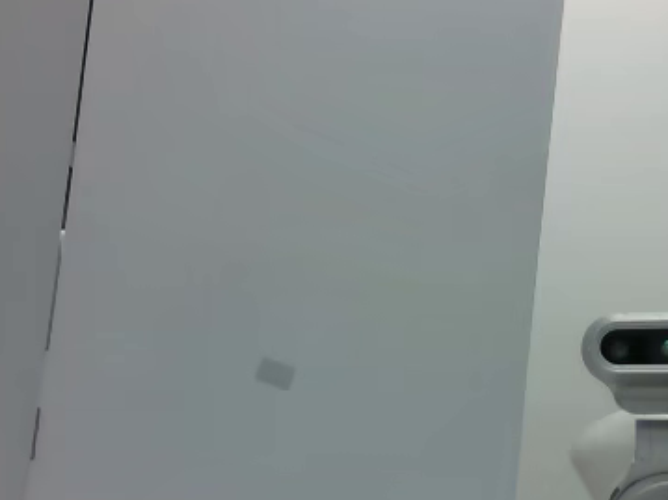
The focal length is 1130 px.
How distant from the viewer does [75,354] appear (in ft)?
3.22

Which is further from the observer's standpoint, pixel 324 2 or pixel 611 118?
pixel 611 118

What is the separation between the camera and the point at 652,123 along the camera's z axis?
189.8 centimetres

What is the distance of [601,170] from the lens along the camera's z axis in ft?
6.24

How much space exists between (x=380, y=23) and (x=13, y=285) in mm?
392

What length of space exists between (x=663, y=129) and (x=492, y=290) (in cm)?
103.5

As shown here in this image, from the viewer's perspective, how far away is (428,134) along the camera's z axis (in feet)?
3.26

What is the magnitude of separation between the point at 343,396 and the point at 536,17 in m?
0.37

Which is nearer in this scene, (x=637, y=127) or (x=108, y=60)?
(x=108, y=60)

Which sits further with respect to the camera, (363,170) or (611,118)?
(611,118)

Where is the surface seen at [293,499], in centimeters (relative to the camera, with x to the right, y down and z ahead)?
(-3.5, 21.1, 95.0)

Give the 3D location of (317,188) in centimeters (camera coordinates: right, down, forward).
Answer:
(-1.5, -5.4, 99.3)

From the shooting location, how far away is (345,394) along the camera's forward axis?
96.1 centimetres

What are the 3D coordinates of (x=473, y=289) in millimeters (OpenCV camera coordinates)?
(119, 33, 969)

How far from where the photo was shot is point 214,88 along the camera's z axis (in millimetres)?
1016

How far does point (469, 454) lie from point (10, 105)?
484 mm

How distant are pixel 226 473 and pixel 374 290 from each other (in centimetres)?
20.2

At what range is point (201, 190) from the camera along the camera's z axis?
1001 mm

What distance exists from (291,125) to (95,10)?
20.9 centimetres

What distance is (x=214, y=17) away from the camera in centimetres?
102.7

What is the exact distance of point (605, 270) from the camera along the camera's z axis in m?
1.88
